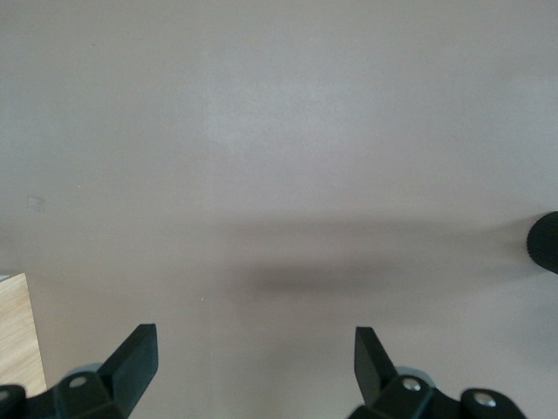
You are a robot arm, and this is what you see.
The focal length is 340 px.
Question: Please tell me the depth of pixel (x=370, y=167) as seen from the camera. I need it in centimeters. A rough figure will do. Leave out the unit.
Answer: 51

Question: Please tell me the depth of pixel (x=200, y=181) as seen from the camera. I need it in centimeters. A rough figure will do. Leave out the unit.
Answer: 52

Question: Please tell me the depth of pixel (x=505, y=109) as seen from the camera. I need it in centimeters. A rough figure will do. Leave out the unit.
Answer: 49

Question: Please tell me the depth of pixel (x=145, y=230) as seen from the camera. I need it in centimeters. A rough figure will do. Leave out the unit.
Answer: 53

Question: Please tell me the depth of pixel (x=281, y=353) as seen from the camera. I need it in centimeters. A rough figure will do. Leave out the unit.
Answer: 56

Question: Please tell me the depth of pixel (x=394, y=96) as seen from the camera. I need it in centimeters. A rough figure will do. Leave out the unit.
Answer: 49

